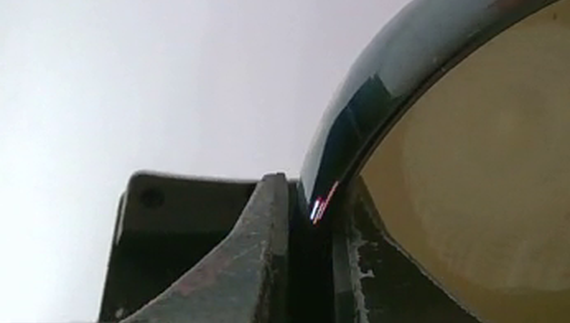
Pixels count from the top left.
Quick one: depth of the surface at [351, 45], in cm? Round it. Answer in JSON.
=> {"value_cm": 84}
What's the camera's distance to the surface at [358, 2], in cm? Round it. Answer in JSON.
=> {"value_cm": 83}
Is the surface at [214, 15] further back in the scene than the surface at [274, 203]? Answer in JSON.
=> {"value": true}
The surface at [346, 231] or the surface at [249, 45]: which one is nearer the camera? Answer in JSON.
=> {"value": "surface at [346, 231]"}
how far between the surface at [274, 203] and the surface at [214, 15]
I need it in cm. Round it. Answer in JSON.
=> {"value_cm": 80}
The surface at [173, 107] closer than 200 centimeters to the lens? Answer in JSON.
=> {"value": true}
